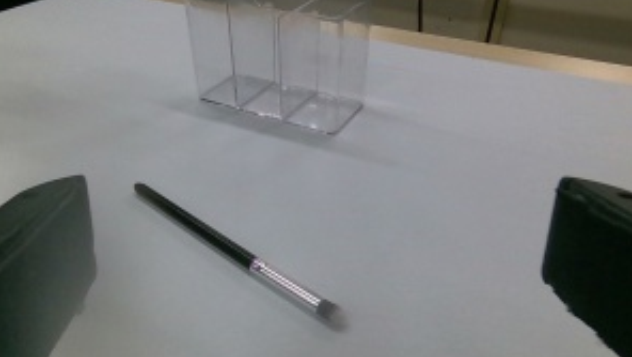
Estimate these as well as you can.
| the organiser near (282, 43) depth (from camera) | 30.7 cm |
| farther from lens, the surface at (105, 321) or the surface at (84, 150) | the surface at (84, 150) |
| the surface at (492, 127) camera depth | 34.3 cm |
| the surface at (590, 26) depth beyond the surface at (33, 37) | 81.7 cm |
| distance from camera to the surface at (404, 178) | 29.2 cm |
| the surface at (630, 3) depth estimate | 124.7 cm |
